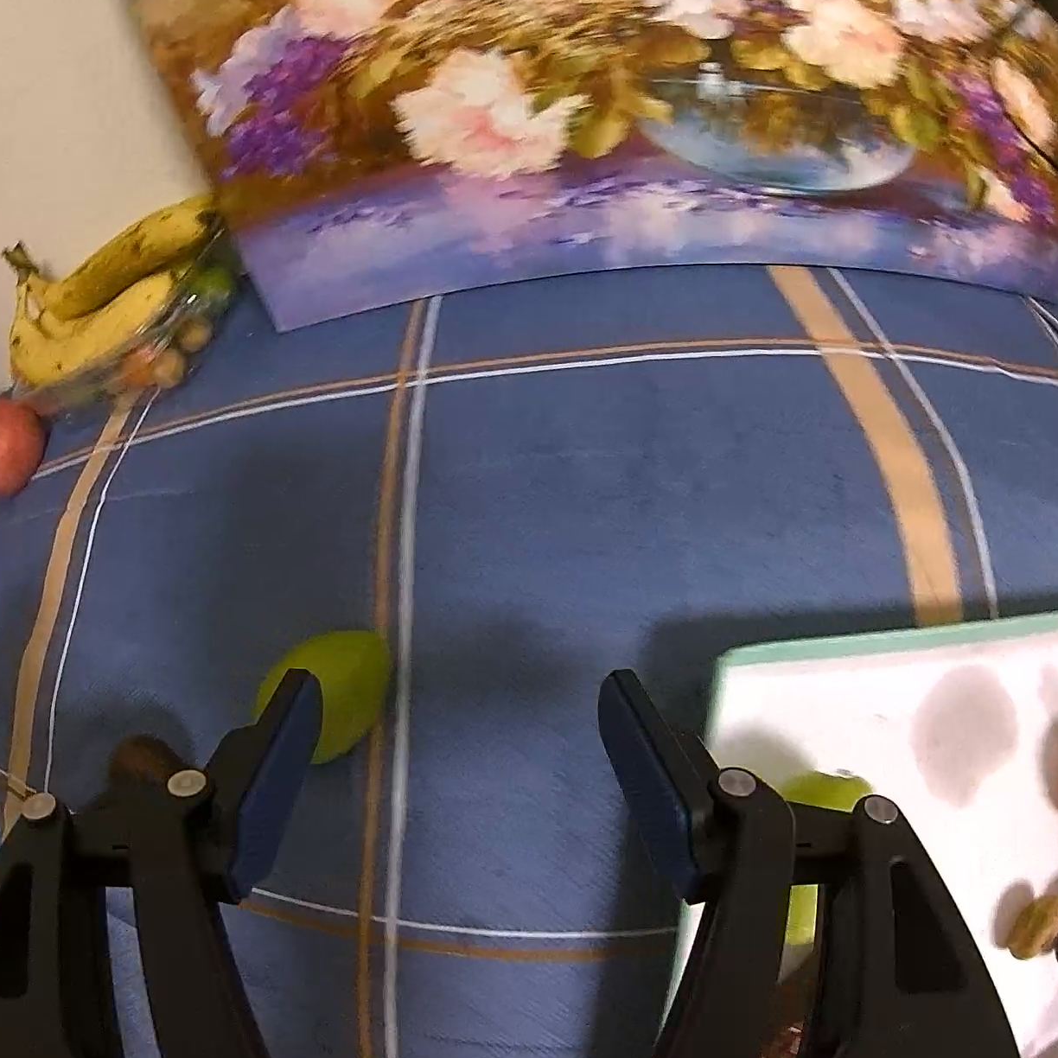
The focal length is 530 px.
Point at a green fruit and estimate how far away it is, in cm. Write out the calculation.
Location: (350, 664)
Edge pixels: (285, 655), (376, 720)
Span in pixels = sqrt((376 - 285)^2 + (720 - 655)^2) = 112 px
Actual span ≈ 3.7 cm
Depth = focal length * actual span / span in pixels = 530 * 3.7 / 112 = 17.5 cm
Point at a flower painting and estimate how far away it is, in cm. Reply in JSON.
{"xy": [403, 121], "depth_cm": 19.5}
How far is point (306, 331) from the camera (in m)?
0.29
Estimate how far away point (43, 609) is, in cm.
24.9
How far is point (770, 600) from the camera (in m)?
0.15
